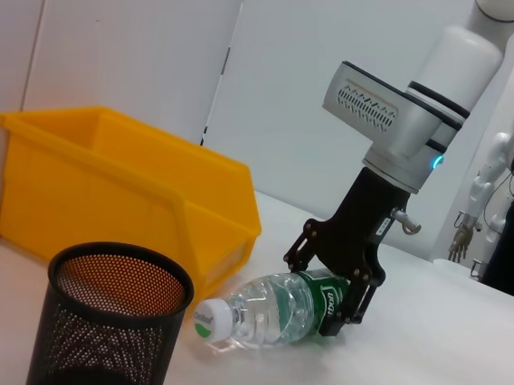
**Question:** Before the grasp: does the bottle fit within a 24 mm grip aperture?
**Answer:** no

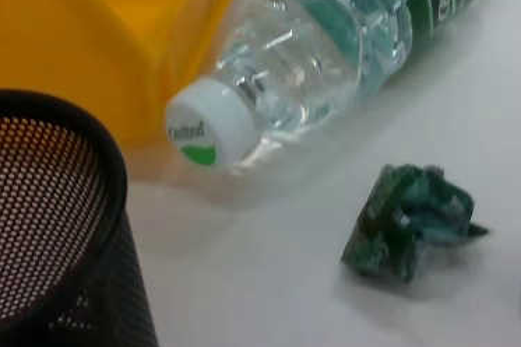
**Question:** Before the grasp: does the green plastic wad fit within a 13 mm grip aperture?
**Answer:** no

